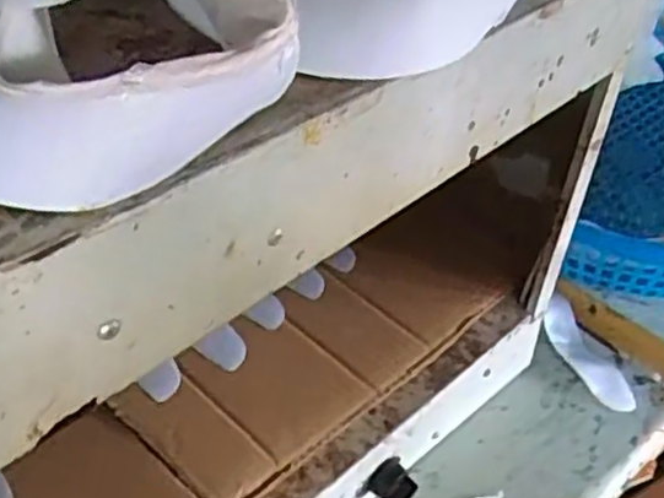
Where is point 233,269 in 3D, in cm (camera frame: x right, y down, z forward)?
(-3.9, 0.8, 33.7)

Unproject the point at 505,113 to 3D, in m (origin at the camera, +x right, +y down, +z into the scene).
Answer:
(0.092, -0.072, 0.447)

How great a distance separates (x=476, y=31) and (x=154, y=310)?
7.50 inches

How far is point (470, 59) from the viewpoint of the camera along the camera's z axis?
38.6 cm

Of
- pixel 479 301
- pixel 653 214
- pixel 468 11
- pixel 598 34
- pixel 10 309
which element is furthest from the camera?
pixel 653 214

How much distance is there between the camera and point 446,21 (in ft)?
1.177

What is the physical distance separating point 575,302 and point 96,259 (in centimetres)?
59.1

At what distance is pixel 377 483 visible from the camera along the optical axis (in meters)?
0.604

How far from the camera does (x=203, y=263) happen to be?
1.047ft

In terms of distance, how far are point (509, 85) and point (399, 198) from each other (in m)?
0.089

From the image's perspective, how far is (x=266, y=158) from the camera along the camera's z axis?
0.313 m

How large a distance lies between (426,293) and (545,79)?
0.254 meters

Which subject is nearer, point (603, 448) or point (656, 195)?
point (603, 448)

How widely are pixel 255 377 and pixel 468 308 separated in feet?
0.600

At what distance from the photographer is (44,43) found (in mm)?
286

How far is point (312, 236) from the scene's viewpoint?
366mm

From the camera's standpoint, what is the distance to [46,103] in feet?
0.848

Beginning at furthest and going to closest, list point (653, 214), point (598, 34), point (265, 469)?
point (653, 214)
point (265, 469)
point (598, 34)

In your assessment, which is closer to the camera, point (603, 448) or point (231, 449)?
point (231, 449)

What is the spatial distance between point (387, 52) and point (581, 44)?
15.6cm

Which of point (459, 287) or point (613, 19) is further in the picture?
point (459, 287)

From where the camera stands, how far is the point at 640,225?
834 mm

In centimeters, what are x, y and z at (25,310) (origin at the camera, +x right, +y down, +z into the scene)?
(-9.8, 2.0, 26.7)
